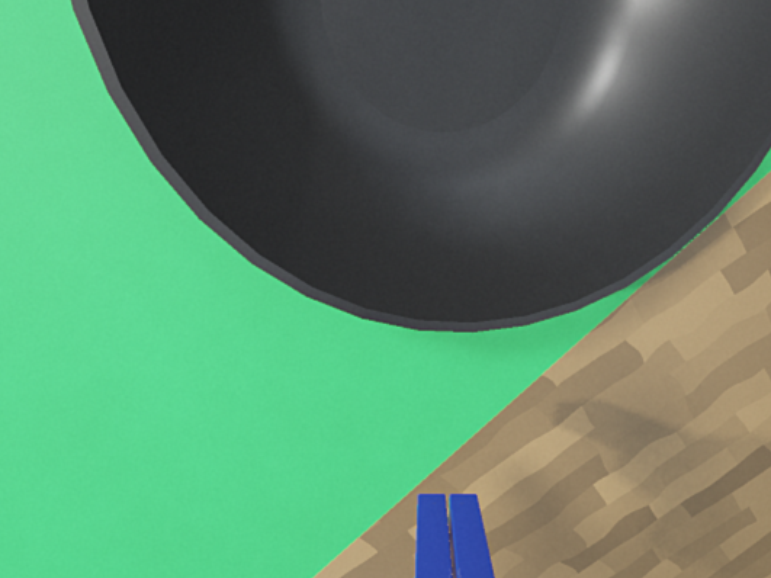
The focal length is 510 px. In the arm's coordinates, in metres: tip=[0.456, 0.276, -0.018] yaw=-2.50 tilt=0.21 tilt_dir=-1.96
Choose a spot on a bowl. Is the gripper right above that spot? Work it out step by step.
Bowl: pixel (456, 106)
Spot straight below the gripper: (401, 376)
Offset right in the image ≈ 0.018 m
Offset up in the image ≈ 0.099 m
Image right, in the arm's axes = (cos(yaw), sin(yaw)) = (cos(-2.50), sin(-2.50)) = (-0.801, -0.598)
Image up, in the arm's axes = (-sin(yaw), cos(yaw)) = (0.598, -0.801)
Move = offset right × image right + offset up × image up = 0.018 × (-0.801, -0.598) + 0.099 × (0.598, -0.801) = (0.045, -0.090) m
New position = tip + move = (0.456, 0.276) + (0.045, -0.090) = (0.501, 0.186) m
Distance to move = √(0.045² + (-0.090)²) = 0.101 m
Lined up (within 0.02 m)? 0.101 ≥ 0.02, so no
